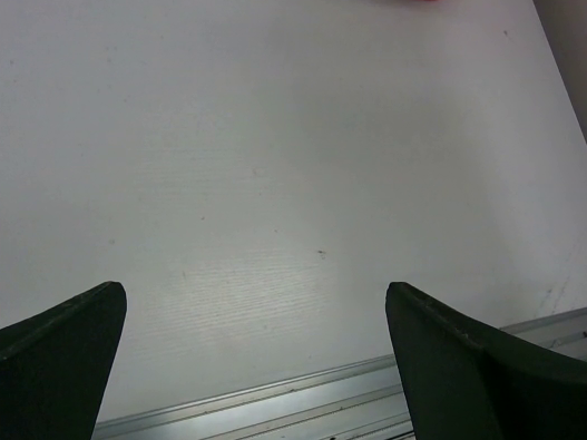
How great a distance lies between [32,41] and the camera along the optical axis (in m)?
0.394

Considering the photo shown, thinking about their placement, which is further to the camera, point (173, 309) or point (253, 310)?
point (253, 310)

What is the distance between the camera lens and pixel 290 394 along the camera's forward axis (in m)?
0.394

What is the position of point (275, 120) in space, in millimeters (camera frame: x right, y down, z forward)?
(-20, -107, 480)

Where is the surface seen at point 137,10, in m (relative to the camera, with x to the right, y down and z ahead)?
(-0.162, -0.216, 0.451)

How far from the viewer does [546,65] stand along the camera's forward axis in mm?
742

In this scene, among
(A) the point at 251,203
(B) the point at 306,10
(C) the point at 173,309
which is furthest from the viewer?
(B) the point at 306,10

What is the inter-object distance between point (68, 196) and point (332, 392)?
0.300m

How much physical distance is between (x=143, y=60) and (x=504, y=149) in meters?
0.489

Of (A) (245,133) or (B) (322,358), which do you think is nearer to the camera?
(B) (322,358)

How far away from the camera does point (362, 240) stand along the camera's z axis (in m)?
0.479

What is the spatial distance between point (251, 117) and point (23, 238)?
0.815 feet

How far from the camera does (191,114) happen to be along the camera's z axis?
43.9cm

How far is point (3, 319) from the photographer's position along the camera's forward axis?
0.317 metres

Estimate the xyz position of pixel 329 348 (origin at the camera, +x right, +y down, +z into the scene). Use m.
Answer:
(0.035, 0.126, 0.424)

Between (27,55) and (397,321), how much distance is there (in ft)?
1.356

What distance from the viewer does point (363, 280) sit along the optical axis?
464 mm

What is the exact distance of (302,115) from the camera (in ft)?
1.631

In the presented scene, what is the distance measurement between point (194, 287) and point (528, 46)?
2.227 feet

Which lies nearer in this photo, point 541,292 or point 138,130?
point 138,130

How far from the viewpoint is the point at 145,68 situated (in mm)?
434

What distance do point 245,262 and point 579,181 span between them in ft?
1.837

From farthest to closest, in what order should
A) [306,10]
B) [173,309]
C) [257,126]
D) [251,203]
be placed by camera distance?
[306,10]
[257,126]
[251,203]
[173,309]
